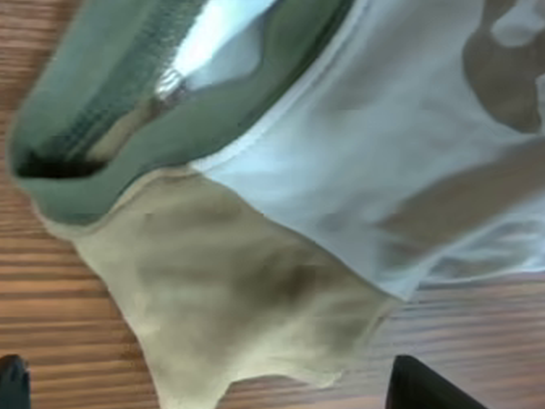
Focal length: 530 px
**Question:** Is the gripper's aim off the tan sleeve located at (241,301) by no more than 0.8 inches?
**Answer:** no

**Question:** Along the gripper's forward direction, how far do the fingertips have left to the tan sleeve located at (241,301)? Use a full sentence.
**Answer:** Looking down the gripper's axis, the fingertips are behind the tan sleeve located at (241,301) by 6.7 centimeters.

